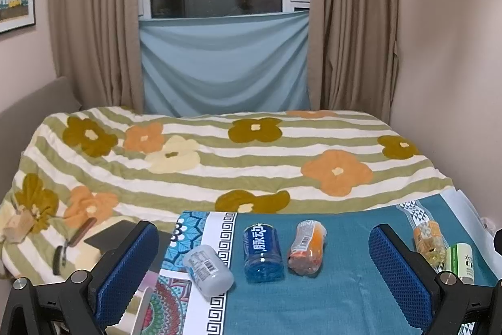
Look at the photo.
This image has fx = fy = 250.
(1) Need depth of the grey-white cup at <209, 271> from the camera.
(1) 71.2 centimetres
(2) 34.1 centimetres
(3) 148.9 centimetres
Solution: 2
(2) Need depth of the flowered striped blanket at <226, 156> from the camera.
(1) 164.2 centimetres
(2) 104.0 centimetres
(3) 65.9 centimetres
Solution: 2
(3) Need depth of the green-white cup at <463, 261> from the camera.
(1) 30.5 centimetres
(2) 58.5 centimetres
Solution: 1
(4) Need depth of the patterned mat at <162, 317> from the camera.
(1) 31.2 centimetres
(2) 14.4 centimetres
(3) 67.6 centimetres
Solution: 1
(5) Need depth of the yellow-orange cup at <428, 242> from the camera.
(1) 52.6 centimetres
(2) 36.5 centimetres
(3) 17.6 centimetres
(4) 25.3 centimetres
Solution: 2
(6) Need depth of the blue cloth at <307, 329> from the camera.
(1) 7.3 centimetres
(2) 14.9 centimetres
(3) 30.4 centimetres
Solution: 3
